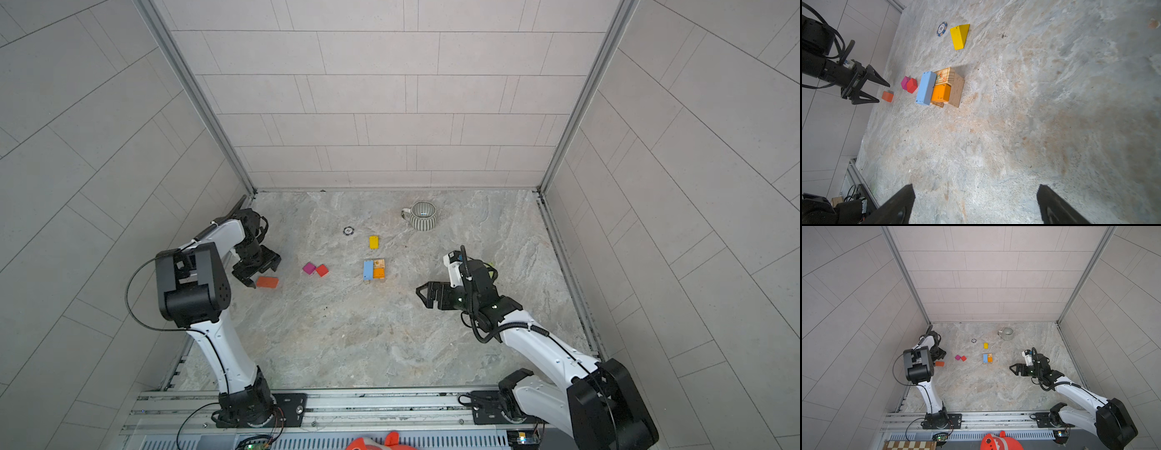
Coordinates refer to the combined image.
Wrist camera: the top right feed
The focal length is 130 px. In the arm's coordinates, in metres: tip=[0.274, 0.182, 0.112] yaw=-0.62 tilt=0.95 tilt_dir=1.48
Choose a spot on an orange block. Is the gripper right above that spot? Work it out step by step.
Orange block: at (941, 93)
Where the gripper would land: (1015, 180)
Offset right in the picture ≈ -0.108 m
Offset up in the picture ≈ 0.136 m
Picture right, in the arm's axes = (cos(yaw), sin(yaw)) = (cos(-0.62), sin(-0.62)) = (0.814, -0.581)
Picture up, in the arm's axes = (-sin(yaw), cos(yaw)) = (0.581, 0.814)
Move = offset right × picture right + offset up × picture up = -0.108 × (0.814, -0.581) + 0.136 × (0.581, 0.814) = (-0.009, 0.173) m
Goal = tip + move = (0.274, 0.182) + (-0.009, 0.173) = (0.265, 0.355) m
Distance to move = √((-0.009)² + 0.173²) = 0.173 m
Lined up (within 0.02 m)? 0.173 ≥ 0.02, so no
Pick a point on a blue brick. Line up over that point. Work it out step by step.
Blue brick: at (926, 88)
Where the gripper would land: (1015, 180)
Offset right in the picture ≈ -0.131 m
Offset up in the picture ≈ 0.146 m
Picture right, in the arm's axes = (cos(yaw), sin(yaw)) = (cos(-0.62), sin(-0.62)) = (0.814, -0.581)
Picture up, in the arm's axes = (-sin(yaw), cos(yaw)) = (0.581, 0.814)
Move = offset right × picture right + offset up × picture up = -0.131 × (0.814, -0.581) + 0.146 × (0.581, 0.814) = (-0.022, 0.195) m
Goal = tip + move = (0.274, 0.182) + (-0.022, 0.195) = (0.252, 0.377) m
Distance to move = √((-0.022)² + 0.195²) = 0.196 m
Lined up already (within 0.02 m)? 0.196 ≥ 0.02, so no
